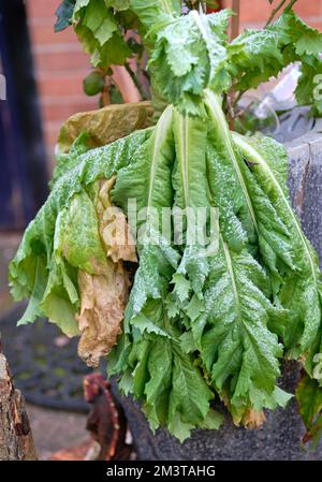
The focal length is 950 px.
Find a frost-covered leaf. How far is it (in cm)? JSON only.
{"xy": [190, 59], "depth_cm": 91.8}
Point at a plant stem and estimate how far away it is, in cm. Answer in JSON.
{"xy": [134, 79], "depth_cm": 122.8}
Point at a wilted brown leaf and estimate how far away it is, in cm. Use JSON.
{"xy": [101, 310], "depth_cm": 105.5}
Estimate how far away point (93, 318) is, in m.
1.055
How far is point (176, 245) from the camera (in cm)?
103.5
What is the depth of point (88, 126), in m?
1.143
